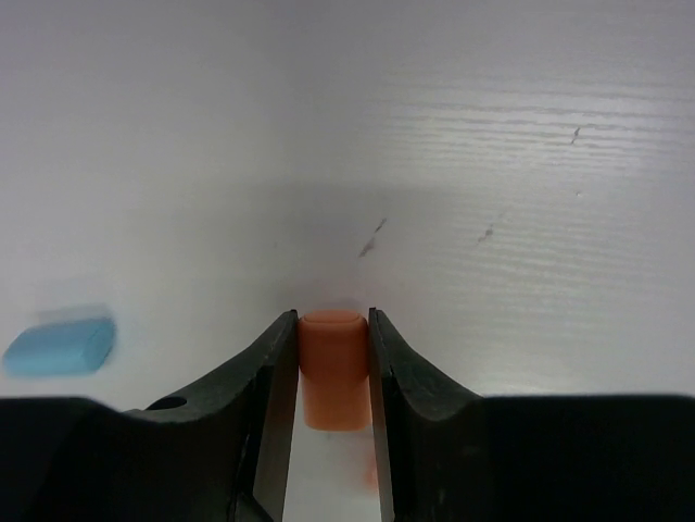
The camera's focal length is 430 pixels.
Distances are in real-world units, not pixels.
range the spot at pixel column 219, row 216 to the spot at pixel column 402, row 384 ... 0.118 m.
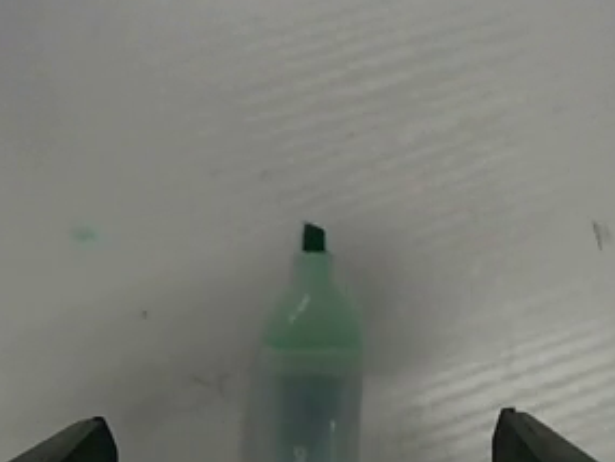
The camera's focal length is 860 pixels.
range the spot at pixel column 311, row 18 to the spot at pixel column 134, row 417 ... 0.097 m.
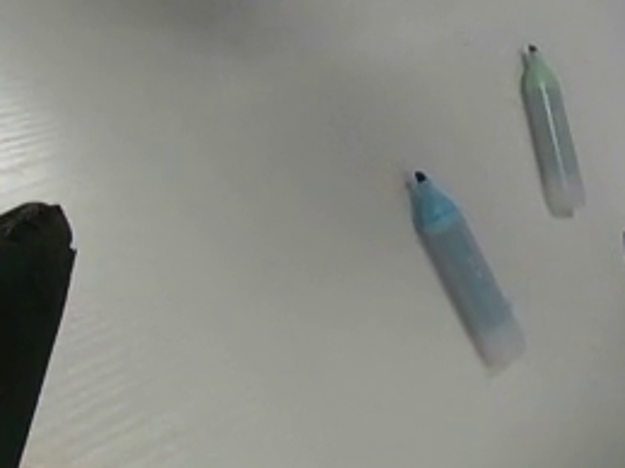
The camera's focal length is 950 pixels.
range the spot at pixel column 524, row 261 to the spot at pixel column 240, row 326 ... 0.183 m.
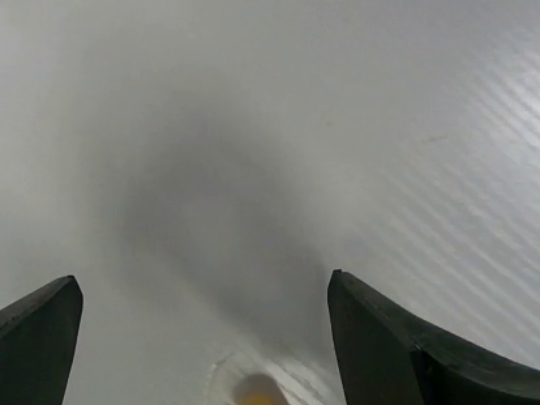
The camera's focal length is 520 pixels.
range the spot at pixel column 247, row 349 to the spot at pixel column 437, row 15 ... 0.115 m.
